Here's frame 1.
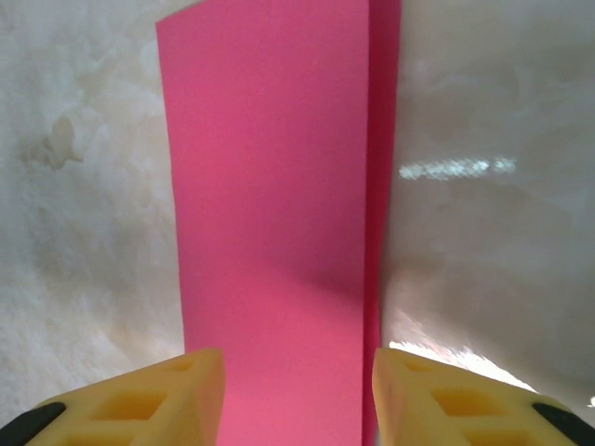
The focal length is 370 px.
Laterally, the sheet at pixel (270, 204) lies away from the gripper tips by 0.4 in left.
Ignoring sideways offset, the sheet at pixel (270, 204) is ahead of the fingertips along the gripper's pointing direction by 2.0 in.
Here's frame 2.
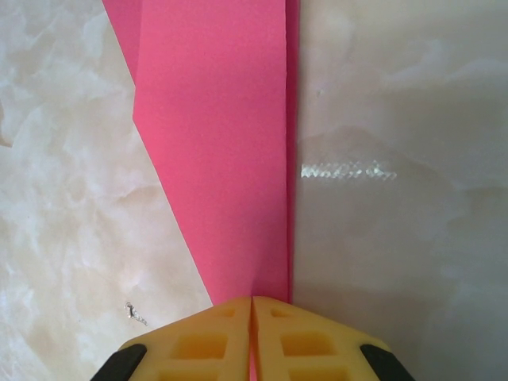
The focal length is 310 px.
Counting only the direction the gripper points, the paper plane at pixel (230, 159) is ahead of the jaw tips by 0.7 in.
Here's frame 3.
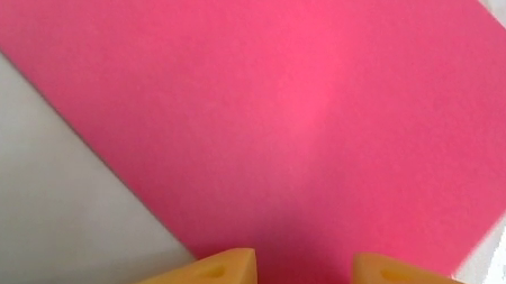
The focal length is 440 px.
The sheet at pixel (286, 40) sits 2.1 in from the gripper's fingertips.
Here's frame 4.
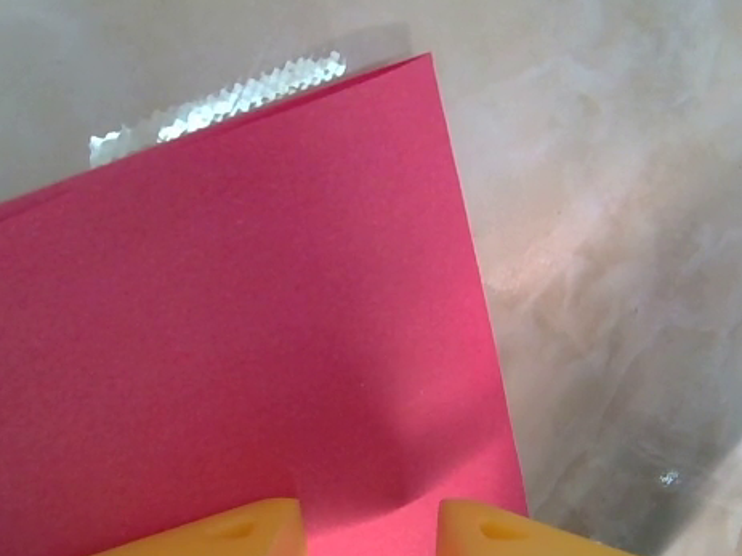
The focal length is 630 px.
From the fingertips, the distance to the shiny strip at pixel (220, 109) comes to 2.4 in.
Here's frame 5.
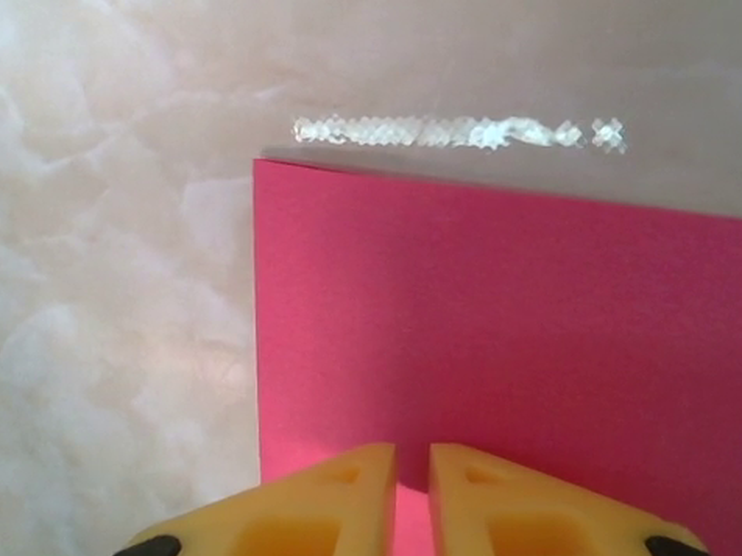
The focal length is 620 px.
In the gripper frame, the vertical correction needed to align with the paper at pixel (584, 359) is 1.0 in up.
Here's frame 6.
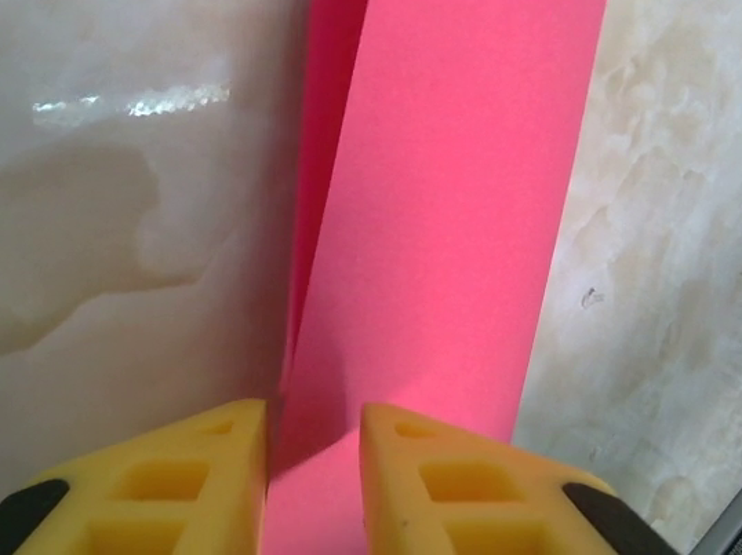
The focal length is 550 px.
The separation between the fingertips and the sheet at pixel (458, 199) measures 2.4 in.
